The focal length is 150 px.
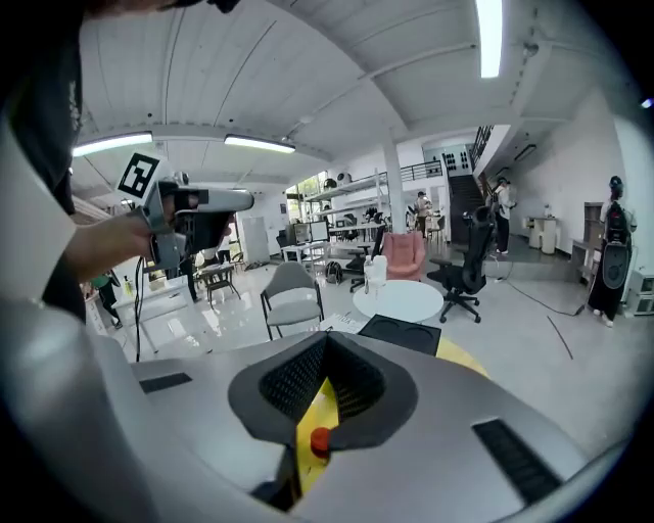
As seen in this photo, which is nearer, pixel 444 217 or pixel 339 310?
pixel 339 310

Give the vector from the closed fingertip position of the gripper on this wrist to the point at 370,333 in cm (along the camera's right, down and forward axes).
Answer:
(12.6, 15.6, 28.9)

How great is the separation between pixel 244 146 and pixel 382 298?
3.55 meters

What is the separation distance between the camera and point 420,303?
745 millimetres

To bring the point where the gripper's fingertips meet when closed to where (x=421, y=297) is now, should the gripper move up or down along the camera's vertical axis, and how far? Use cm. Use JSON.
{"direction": "down", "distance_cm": 17.5}

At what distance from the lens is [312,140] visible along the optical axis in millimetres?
2776

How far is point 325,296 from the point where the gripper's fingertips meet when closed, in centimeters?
247.5

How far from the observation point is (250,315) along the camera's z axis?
2.25 meters

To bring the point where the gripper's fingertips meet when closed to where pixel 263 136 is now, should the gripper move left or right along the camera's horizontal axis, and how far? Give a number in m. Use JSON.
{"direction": "left", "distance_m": 1.155}

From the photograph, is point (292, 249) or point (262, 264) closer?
point (292, 249)

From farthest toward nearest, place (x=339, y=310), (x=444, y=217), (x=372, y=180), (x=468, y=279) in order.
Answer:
(x=444, y=217)
(x=372, y=180)
(x=339, y=310)
(x=468, y=279)

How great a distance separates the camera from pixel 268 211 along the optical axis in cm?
584.0

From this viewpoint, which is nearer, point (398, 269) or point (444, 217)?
point (398, 269)

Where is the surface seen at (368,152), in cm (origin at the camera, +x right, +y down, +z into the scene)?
(91.6, -234.6, 302.0)

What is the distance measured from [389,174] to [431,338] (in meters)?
3.15

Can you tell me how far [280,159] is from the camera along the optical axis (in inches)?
136.31

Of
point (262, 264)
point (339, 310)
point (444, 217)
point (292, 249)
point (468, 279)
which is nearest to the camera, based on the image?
point (468, 279)

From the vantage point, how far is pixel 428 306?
0.69m

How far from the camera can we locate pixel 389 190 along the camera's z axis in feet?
9.14

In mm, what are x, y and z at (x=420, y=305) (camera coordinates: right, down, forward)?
(492, 254, 730)

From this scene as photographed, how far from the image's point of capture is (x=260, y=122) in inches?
74.29

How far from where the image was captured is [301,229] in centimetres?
331.9

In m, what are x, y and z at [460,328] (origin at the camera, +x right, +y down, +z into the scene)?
(1.369, 0.727, 1.228)

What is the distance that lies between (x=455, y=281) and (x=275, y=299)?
8.865ft

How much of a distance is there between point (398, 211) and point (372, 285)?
257.7 centimetres

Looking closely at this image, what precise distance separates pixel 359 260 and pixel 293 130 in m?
2.56

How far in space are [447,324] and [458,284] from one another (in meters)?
0.45
